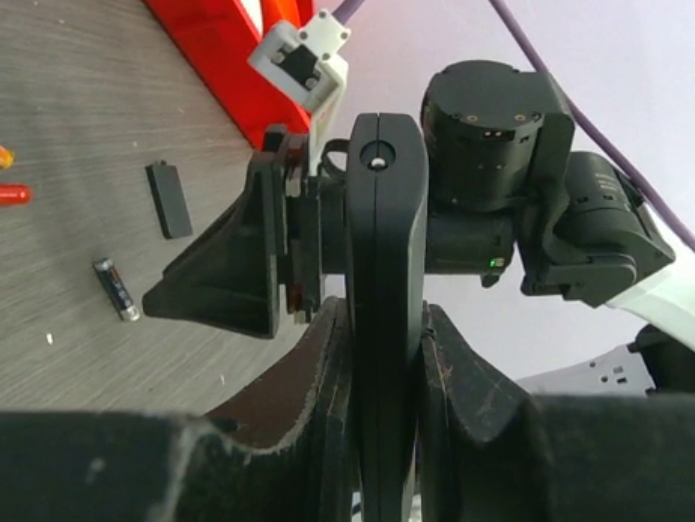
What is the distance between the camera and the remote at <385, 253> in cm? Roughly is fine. 10 centimetres.
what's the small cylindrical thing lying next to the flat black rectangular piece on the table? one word battery
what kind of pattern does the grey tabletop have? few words streaky wood grain
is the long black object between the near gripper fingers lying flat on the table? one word no
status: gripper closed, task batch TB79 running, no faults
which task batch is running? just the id TB79
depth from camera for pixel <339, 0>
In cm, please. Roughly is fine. 80 centimetres.
